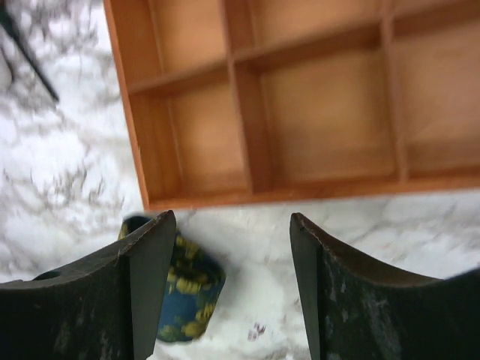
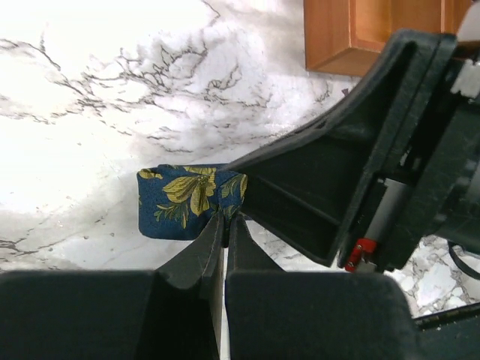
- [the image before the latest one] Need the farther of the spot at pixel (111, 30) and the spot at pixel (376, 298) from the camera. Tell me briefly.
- Looks like the spot at pixel (111, 30).
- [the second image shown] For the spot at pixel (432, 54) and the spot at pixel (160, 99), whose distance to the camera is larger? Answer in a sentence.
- The more distant is the spot at pixel (160, 99).
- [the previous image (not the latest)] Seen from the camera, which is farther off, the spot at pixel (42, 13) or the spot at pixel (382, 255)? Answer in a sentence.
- The spot at pixel (42, 13) is more distant.
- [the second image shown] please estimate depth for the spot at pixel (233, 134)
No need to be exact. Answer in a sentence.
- It's roughly 8 inches from the lens.
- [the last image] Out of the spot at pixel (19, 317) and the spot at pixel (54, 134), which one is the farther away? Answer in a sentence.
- The spot at pixel (54, 134) sits farther back.
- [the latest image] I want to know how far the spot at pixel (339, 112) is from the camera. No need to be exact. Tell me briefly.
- Maybe 4 inches.
